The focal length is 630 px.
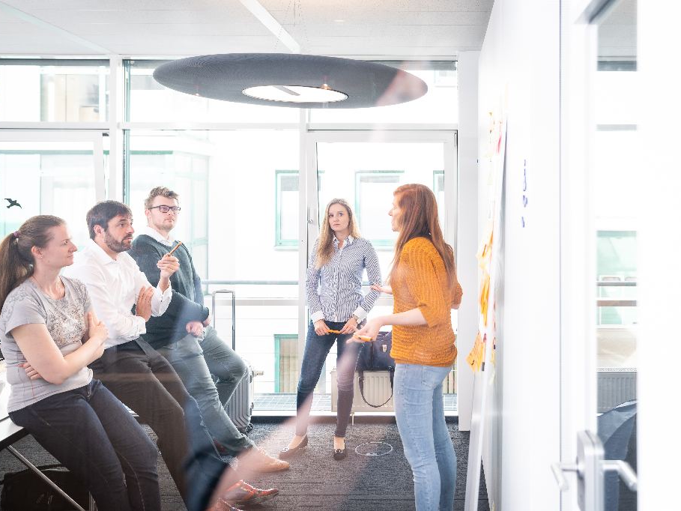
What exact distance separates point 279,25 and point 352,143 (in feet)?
3.46

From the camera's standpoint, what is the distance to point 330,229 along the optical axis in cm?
386

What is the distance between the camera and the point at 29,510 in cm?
289

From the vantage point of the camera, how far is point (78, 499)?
115 inches

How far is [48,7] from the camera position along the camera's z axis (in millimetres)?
3521

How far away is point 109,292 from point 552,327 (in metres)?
2.43

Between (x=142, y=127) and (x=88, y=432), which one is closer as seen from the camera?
(x=88, y=432)

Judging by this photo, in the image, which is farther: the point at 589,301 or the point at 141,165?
the point at 141,165

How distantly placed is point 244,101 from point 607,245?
1938mm

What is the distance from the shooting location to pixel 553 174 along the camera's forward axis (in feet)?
5.00

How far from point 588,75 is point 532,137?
25 cm

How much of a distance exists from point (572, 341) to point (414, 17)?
2683 millimetres

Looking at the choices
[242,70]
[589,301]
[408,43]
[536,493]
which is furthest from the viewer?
[408,43]

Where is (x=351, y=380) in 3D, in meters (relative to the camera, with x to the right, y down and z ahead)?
(0.07, 0.75, 3.78)

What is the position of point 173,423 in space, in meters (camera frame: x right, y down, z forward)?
(-0.78, 0.79, 2.94)

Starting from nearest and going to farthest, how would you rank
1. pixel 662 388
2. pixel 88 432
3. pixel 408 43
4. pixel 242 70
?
pixel 662 388
pixel 242 70
pixel 88 432
pixel 408 43

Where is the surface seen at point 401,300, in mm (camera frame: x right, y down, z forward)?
(248, 180, 2516)

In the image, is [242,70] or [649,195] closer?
[649,195]

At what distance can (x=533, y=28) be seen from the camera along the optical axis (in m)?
1.60

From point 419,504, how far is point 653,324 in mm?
1892

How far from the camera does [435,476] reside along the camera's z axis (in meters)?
2.44

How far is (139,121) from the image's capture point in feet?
15.0

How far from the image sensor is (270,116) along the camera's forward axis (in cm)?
453
